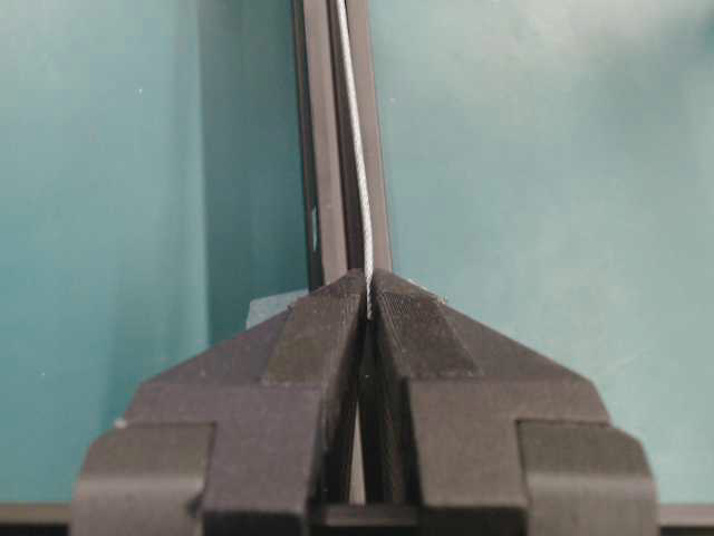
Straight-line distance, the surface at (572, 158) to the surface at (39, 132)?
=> approximately 18 cm
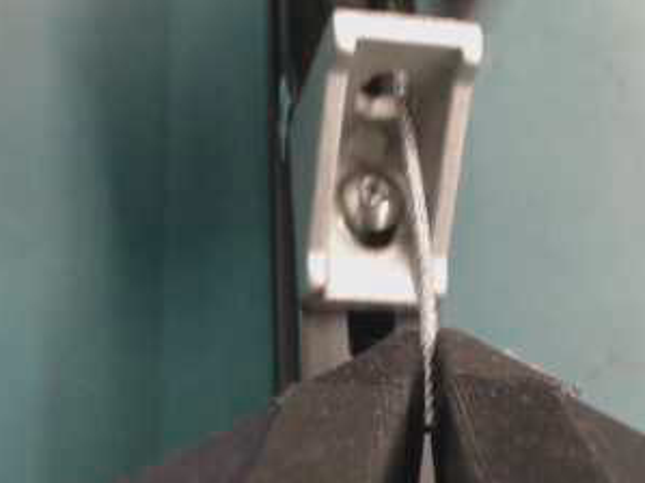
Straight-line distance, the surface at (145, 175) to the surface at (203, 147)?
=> approximately 1 cm
